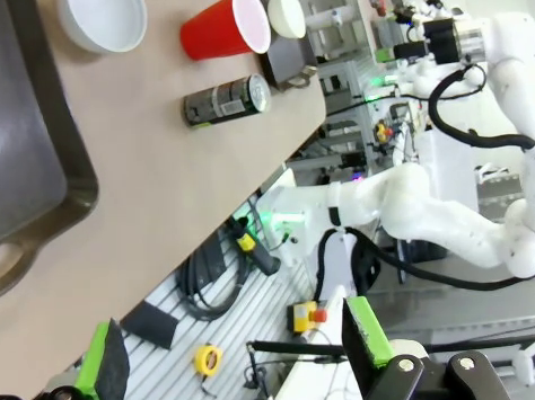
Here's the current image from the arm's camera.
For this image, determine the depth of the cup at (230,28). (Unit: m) around 0.521 meters
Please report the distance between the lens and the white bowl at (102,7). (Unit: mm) around 447 millimeters
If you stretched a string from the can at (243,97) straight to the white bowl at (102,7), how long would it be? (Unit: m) around 0.204 meters
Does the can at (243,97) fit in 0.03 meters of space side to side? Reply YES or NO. NO
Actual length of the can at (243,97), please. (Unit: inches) around 4.8 inches
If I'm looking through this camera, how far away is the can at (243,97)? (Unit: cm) around 50.2 centimeters
